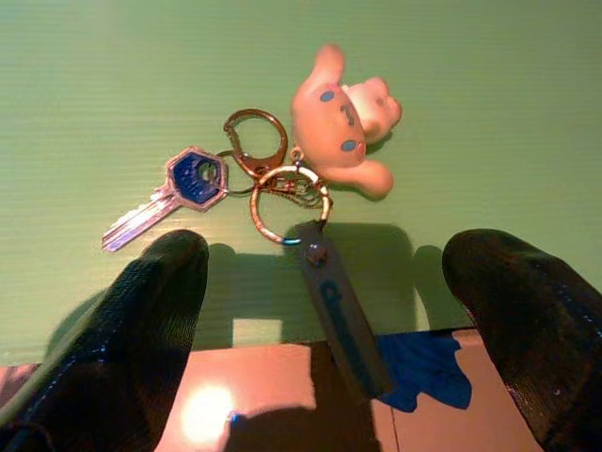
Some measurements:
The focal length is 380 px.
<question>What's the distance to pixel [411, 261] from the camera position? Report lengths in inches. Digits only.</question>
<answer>5.4</answer>
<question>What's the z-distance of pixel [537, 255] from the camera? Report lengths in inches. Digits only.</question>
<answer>3.0</answer>
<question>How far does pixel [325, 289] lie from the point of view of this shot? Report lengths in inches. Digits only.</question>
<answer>4.4</answer>
